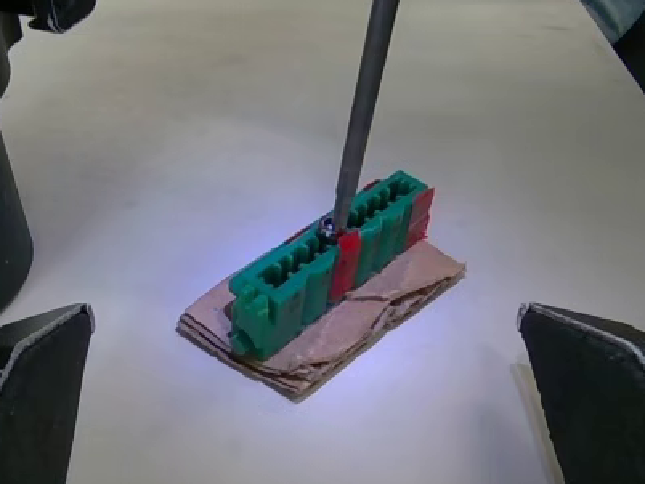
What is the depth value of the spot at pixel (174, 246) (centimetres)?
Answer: Approximately 12.9 centimetres.
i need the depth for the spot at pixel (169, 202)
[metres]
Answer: Depth: 0.139 metres.
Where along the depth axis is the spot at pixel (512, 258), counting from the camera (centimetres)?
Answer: Around 13.6 centimetres.
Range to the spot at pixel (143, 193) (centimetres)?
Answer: It's about 14.1 centimetres away.
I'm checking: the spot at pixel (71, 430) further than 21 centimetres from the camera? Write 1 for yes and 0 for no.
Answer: 0
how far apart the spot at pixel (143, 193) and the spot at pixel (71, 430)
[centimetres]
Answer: The distance is about 6.6 centimetres.
